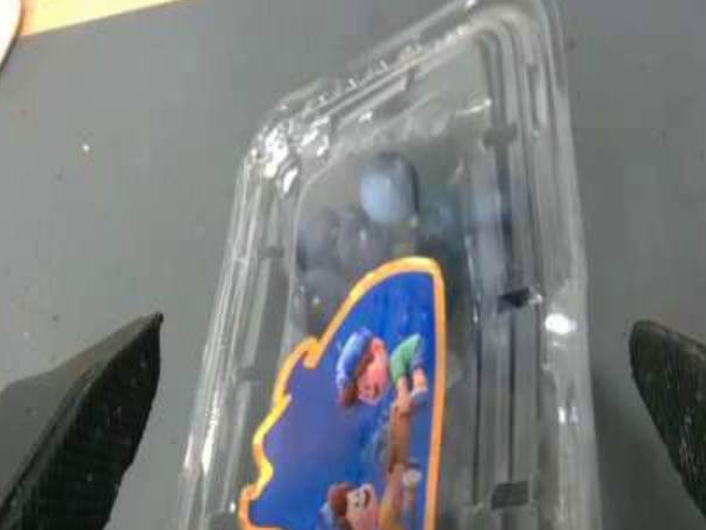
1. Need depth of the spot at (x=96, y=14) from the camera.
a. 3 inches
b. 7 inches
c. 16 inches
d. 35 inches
c
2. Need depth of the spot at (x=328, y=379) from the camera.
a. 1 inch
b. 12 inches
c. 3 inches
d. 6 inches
d
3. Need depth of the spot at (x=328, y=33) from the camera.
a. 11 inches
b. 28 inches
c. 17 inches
a
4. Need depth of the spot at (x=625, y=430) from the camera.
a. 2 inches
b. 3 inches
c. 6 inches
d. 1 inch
c
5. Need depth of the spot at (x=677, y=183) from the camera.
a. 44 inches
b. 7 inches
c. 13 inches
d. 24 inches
b
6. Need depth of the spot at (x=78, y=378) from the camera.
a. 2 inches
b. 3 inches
b
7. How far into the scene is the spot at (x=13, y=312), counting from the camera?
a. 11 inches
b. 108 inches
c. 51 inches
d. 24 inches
a
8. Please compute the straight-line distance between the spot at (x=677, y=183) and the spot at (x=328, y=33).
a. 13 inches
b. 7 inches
b
